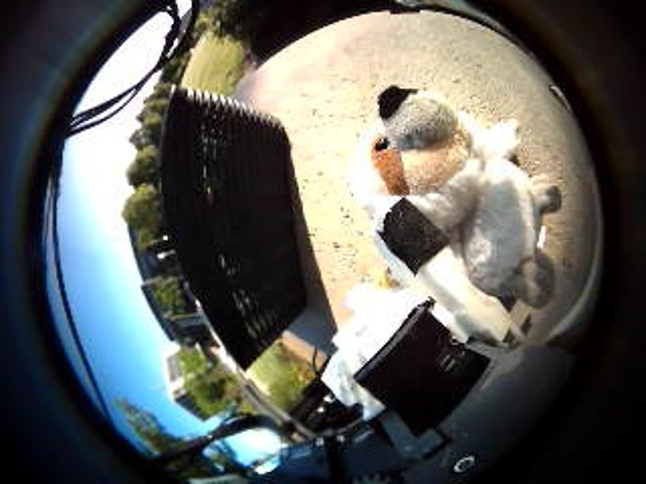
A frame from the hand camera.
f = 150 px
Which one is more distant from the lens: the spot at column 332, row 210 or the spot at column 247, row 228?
The spot at column 332, row 210
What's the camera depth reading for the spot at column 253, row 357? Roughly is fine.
About 6in
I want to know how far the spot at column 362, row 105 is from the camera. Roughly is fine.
About 5in
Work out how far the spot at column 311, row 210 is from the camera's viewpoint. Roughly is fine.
About 7in
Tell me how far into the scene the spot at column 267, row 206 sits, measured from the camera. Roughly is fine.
About 7in
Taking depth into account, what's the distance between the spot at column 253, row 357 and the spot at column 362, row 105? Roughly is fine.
About 12in
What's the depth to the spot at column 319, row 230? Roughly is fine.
About 7in
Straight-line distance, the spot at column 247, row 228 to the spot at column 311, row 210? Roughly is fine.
About 3in
